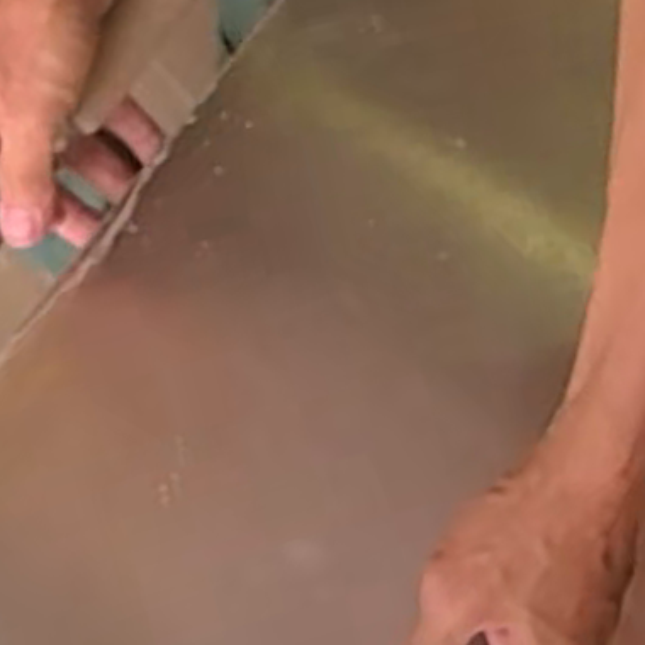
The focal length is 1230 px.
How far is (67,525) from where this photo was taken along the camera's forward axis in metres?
0.491

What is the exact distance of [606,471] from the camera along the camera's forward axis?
14.66 inches

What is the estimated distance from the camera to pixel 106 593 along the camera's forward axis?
18.82 inches

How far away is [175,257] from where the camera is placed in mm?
534

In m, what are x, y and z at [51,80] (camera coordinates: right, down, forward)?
(-0.099, -0.089, 0.472)

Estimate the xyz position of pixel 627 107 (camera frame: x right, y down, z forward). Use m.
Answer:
(0.084, -0.059, 0.333)

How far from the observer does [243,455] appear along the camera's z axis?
0.495 m

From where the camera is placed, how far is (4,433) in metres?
0.508

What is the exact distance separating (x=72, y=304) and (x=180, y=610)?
0.448 ft

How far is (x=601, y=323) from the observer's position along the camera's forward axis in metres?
0.362

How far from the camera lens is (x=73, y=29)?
46.9 cm

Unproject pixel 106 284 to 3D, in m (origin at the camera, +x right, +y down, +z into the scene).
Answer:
(-0.089, -0.016, 0.528)

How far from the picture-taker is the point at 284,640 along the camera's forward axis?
460 millimetres
